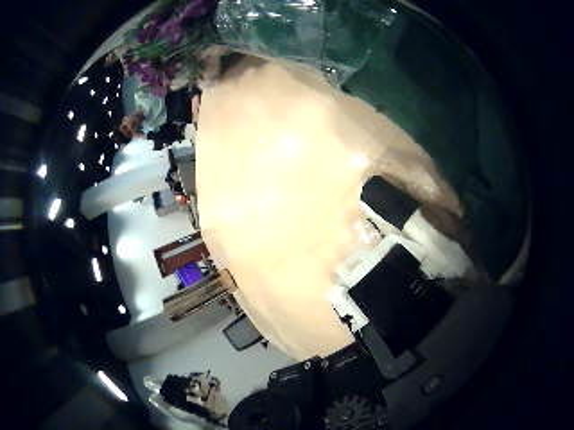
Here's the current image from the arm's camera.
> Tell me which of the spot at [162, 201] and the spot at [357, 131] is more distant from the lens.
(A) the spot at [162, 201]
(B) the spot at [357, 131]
A
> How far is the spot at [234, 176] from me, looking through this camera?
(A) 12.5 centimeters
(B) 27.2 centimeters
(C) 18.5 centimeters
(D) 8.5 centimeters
C
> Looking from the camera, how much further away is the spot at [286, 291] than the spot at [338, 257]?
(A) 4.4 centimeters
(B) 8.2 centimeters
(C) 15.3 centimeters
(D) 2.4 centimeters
B
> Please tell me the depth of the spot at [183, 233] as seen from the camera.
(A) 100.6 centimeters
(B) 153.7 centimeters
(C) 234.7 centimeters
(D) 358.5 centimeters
D
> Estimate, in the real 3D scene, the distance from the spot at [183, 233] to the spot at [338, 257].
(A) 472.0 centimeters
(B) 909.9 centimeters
A
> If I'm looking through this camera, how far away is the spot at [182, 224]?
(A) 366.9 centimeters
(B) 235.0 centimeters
A
